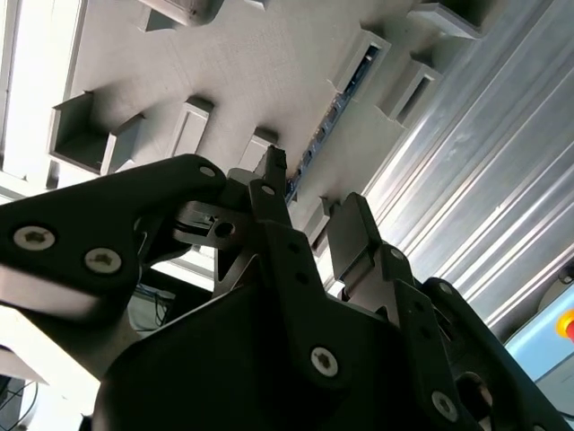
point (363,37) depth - 19.2cm
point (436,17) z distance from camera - 17.9cm
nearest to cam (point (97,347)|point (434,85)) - point (97,347)
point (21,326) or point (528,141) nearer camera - point (21,326)
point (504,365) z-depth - 9.7cm
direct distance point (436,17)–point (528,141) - 12.6cm
